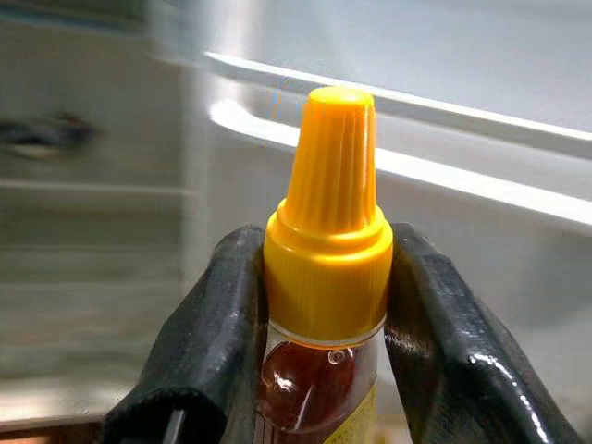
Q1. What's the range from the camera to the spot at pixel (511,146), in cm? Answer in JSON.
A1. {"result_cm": 23.7}

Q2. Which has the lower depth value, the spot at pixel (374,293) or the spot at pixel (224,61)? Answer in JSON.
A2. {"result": "spot at pixel (374,293)"}

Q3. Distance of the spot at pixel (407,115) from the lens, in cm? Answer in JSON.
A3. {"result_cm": 24.7}

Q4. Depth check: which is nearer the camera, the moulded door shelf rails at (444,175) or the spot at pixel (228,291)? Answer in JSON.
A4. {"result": "spot at pixel (228,291)"}

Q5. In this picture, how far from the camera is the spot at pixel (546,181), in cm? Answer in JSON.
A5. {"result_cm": 23.6}

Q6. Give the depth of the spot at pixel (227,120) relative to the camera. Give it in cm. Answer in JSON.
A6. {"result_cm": 29.1}

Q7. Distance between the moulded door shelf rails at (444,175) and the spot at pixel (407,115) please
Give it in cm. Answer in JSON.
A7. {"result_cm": 4.7}

